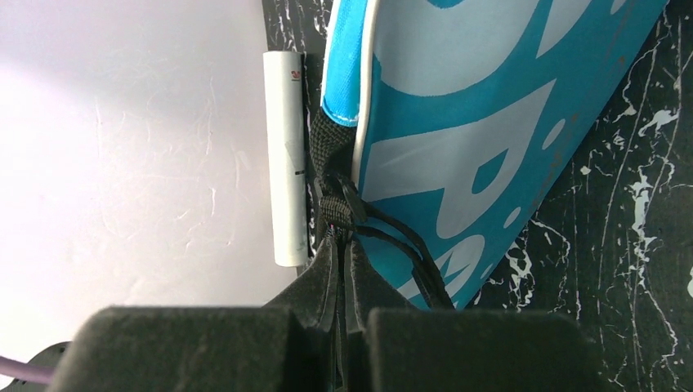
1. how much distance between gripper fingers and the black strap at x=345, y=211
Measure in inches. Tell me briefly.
The black strap at x=345, y=211 is 1.0 inches away.
